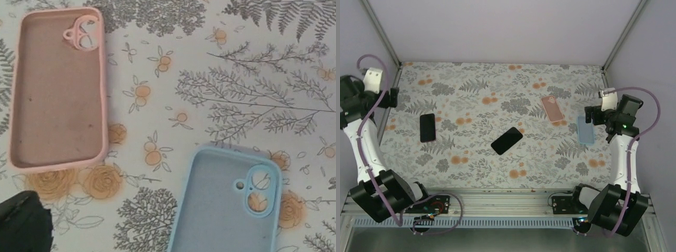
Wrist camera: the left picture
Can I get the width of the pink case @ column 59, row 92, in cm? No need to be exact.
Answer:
8 centimetres
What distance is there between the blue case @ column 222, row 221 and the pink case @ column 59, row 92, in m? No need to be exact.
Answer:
0.18 metres
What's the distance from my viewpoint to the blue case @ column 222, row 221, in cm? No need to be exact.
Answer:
28 centimetres
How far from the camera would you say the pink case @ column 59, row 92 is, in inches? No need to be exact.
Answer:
13 inches
